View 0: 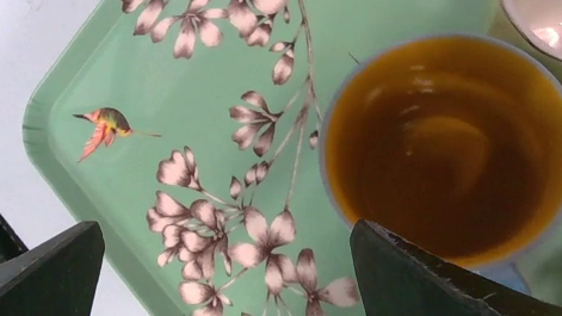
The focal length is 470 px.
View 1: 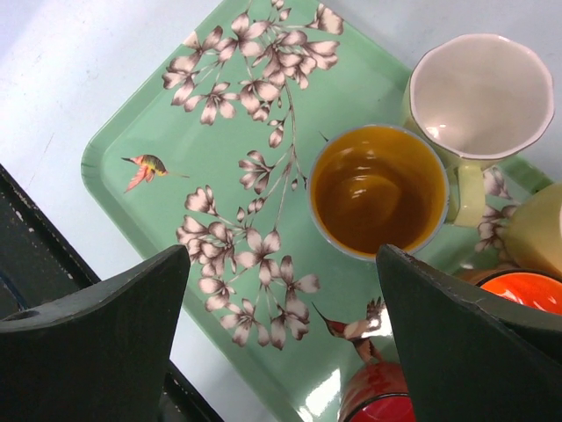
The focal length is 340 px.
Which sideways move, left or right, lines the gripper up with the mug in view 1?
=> Right.
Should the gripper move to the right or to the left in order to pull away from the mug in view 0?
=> Left.
